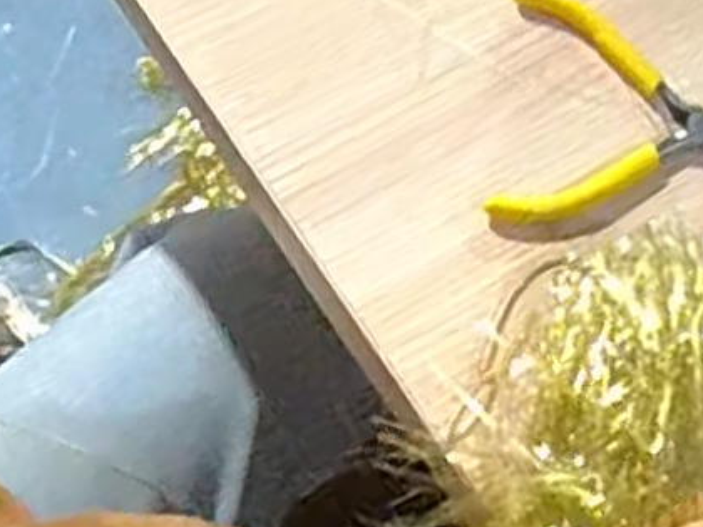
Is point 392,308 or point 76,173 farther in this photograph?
point 76,173

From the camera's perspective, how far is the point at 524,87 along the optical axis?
0.433m

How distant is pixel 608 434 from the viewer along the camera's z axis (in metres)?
0.335

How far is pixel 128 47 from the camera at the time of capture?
1308mm

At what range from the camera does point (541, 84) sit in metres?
0.434

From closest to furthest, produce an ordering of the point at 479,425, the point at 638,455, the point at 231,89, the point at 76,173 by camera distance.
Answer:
the point at 638,455
the point at 479,425
the point at 231,89
the point at 76,173

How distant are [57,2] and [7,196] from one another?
0.250m

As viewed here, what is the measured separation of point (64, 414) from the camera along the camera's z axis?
1.789 ft

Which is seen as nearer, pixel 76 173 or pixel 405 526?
pixel 405 526

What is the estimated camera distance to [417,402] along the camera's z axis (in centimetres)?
37.3

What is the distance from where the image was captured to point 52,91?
51.70 inches

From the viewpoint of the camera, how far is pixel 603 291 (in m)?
0.361

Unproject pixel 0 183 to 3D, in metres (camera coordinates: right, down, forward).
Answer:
(-0.369, -0.085, 1.262)

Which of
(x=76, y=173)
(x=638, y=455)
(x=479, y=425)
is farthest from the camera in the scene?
(x=76, y=173)

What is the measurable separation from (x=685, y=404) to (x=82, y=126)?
3.435ft

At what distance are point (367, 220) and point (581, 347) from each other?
3.56 inches

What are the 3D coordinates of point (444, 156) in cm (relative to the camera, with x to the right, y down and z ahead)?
(3.2, -3.7, 41.8)

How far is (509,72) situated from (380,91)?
0.158ft

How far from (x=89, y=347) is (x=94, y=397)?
0.033 metres

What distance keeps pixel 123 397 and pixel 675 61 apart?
0.943 feet

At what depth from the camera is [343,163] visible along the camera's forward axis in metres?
0.415

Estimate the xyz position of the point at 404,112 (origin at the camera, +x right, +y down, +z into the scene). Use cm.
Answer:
(1.9, -5.4, 42.6)

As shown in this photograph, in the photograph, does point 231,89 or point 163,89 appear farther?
point 163,89
